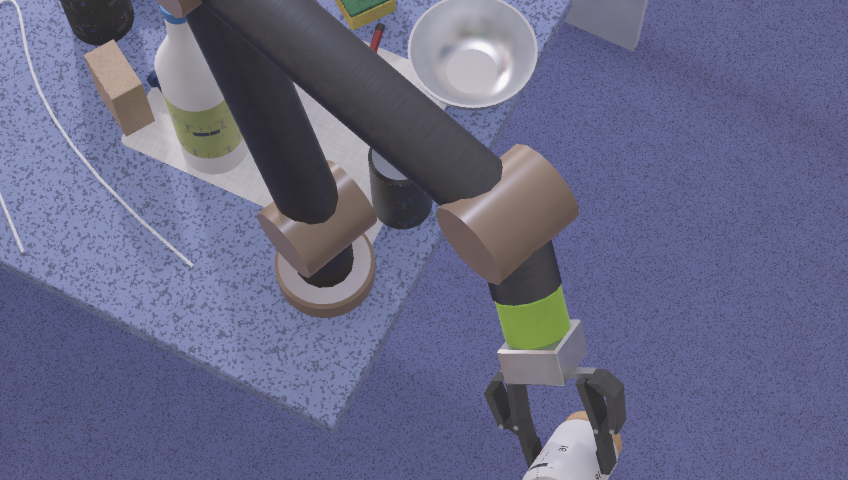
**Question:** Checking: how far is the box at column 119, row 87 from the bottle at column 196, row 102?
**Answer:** roughly 14 centimeters

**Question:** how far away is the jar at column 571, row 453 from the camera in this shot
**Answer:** roughly 142 centimeters

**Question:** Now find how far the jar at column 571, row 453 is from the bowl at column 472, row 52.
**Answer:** roughly 59 centimeters

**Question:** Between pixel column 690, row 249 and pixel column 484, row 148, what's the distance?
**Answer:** roughly 113 centimeters

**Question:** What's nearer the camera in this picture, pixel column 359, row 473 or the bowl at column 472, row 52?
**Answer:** the bowl at column 472, row 52

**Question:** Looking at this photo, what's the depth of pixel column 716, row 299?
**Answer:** roughly 238 centimeters

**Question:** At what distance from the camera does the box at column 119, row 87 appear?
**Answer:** roughly 173 centimeters

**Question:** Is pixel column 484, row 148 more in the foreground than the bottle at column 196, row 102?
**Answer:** yes

